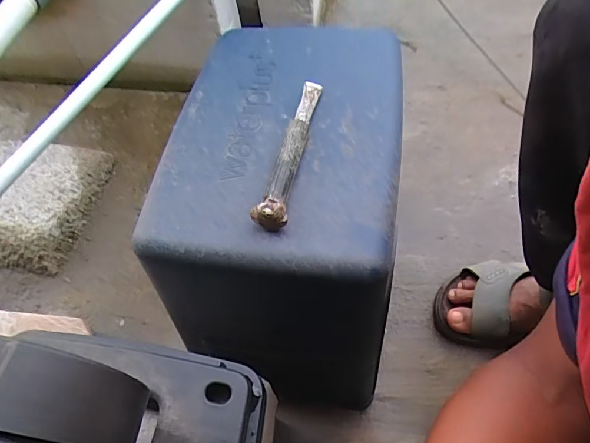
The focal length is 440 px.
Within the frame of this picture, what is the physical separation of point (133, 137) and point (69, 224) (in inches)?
7.85

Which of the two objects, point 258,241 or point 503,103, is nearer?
point 258,241

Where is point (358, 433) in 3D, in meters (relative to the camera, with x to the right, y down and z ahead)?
(0.071, 0.235, 0.490)

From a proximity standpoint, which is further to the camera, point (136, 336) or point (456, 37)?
point (456, 37)

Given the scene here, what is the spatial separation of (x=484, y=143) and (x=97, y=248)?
62.8 centimetres

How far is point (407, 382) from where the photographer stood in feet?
1.693

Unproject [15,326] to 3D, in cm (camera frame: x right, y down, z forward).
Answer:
(-35.6, 13.4, 56.3)

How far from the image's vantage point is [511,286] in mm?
526

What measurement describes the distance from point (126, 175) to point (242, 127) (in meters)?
0.436

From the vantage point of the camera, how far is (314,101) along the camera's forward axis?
0.371 meters

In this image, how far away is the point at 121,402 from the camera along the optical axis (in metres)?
0.223

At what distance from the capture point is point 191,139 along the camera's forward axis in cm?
36.9

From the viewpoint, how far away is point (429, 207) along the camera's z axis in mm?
656

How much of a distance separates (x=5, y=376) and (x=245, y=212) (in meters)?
0.172

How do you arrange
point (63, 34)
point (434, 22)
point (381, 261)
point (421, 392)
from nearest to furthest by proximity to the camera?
point (381, 261) < point (421, 392) < point (63, 34) < point (434, 22)

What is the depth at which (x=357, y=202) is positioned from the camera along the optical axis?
318 mm

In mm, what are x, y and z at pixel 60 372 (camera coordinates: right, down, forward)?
(-106, 68, 201)

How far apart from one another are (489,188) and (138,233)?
53.7 cm

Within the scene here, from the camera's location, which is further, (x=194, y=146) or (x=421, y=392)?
(x=421, y=392)

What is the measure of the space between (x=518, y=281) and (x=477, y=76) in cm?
42.8

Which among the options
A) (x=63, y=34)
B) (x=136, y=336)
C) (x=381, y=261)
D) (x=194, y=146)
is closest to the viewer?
(x=381, y=261)

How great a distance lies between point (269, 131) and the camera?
368 mm

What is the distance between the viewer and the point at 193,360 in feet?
1.047
